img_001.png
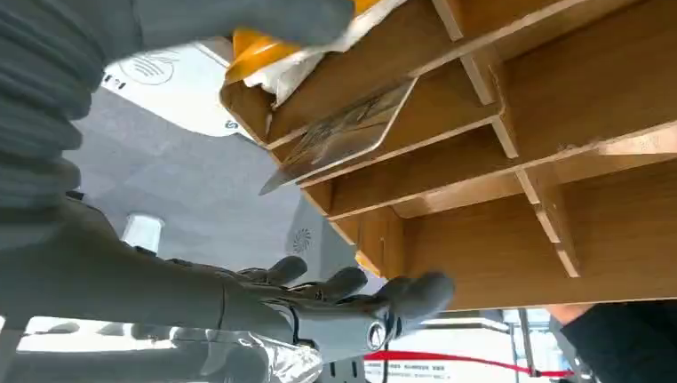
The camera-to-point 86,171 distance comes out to 87 inches.
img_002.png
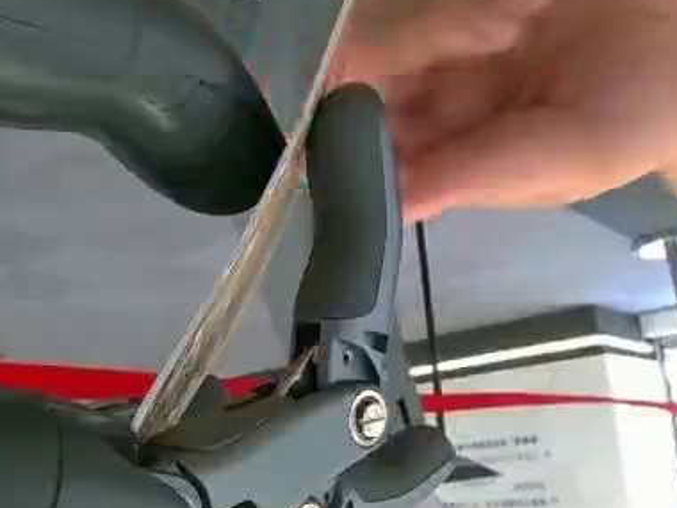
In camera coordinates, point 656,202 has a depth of 138 inches.
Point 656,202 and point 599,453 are 89 inches apart.
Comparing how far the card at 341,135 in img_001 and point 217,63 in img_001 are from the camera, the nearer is the card at 341,135 in img_001.
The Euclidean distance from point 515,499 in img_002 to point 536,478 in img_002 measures 8 inches.
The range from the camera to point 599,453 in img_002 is 203 inches.
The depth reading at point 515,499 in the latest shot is 211 inches.
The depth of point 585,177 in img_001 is 8 inches.
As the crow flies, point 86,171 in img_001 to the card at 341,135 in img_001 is 100 inches.
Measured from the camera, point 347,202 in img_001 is 8 inches away.
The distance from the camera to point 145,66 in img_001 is 9 inches.
